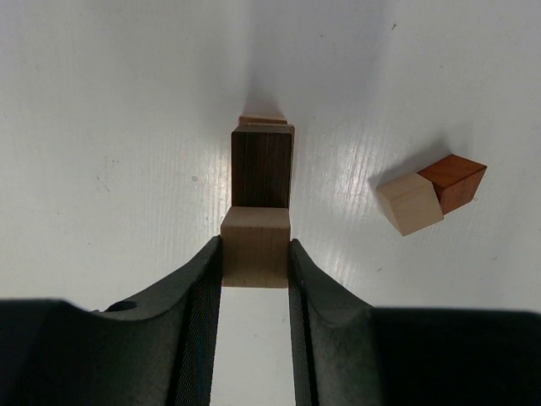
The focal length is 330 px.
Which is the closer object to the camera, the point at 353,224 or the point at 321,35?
the point at 321,35

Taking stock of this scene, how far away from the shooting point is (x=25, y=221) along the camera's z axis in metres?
0.255

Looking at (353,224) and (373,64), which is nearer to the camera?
(373,64)

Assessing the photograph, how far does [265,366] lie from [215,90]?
0.797ft

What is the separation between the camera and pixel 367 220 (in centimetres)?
25.4

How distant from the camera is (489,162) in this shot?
23.8 cm

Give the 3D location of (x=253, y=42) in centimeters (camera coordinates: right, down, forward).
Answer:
(-1.0, -10.4, 21.2)

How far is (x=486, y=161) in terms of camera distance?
23.8cm

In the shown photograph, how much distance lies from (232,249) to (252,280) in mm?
17

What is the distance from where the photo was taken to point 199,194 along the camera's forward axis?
24.7cm

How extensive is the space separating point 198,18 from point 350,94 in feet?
0.359

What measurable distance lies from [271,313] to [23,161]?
22.5cm

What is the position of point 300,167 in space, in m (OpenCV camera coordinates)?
(0.023, -0.027, 0.240)

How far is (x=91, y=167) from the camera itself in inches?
9.46

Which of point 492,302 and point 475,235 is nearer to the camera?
point 475,235

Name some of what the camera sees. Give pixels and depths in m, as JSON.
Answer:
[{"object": "tan block", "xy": [255, 241], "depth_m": 0.142}]

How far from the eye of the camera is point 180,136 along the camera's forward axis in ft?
0.763

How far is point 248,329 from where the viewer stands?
0.290 metres
